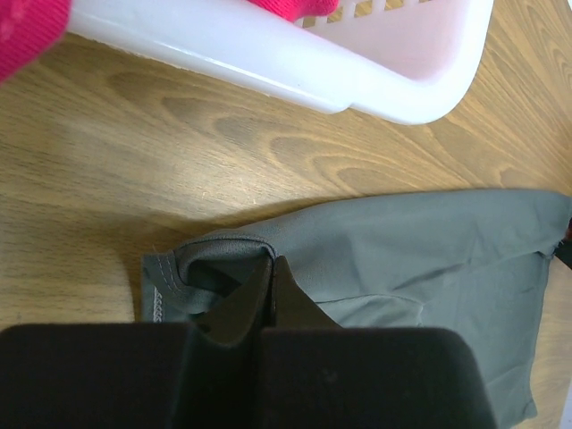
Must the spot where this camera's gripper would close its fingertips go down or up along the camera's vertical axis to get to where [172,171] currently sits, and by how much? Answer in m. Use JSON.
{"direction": "up", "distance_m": 0.042}

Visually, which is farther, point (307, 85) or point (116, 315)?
point (116, 315)

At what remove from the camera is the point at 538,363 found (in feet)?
1.860

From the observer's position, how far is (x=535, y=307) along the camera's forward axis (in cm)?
50.8

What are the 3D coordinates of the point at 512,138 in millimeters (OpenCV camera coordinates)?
(251, -89, 387)

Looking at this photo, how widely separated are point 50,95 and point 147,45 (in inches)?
4.19

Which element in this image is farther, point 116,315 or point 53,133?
point 116,315

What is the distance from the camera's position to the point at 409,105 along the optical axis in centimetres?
10.7

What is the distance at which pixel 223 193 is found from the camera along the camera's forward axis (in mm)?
189

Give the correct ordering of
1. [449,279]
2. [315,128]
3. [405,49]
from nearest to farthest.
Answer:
1. [405,49]
2. [315,128]
3. [449,279]

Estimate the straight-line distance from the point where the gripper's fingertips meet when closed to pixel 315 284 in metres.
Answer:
0.085

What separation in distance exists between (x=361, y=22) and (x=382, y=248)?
0.167m

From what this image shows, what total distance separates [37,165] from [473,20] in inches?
6.81

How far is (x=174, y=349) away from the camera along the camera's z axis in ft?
0.109

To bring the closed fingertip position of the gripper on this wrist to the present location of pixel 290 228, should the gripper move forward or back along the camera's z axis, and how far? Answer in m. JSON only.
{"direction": "forward", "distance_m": 0.065}

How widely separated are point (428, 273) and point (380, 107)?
0.247 metres

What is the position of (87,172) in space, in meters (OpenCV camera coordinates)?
(-0.087, -0.020, 0.149)

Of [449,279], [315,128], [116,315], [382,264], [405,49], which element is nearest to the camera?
[405,49]

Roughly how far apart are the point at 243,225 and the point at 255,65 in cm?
13.3

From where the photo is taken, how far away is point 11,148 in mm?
133

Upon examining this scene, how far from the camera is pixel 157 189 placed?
0.168 metres

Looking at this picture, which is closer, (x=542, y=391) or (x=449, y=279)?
(x=449, y=279)

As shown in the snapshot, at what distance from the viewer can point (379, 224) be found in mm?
263

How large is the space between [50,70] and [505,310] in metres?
0.517

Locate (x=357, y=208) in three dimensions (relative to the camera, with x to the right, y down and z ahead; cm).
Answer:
(4.9, -0.7, 24.8)

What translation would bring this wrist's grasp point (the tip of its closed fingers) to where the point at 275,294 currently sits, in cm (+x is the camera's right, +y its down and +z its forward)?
(0.3, 0.3, -5.0)

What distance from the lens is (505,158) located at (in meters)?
0.384
